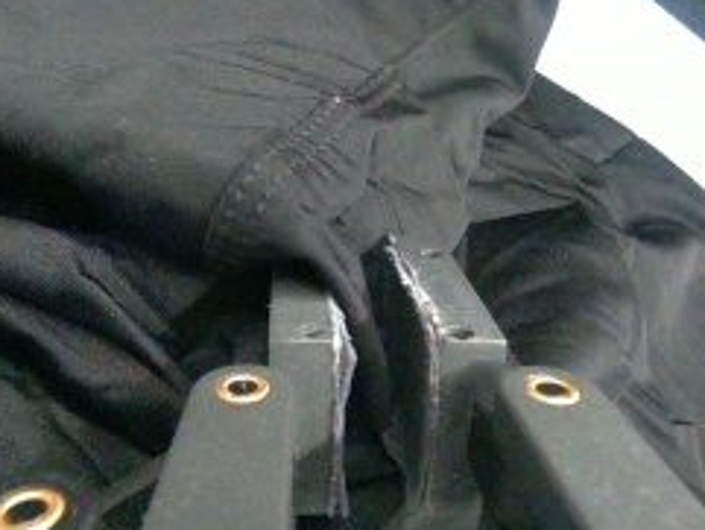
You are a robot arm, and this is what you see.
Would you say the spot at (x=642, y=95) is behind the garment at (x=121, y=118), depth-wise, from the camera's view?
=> Yep.
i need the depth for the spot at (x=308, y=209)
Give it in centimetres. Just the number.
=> 10
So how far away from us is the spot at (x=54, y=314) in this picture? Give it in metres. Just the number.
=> 0.08
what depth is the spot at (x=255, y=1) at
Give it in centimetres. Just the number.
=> 16
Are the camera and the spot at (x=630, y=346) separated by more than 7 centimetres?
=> Yep.
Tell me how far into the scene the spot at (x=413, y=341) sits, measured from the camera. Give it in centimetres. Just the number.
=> 8
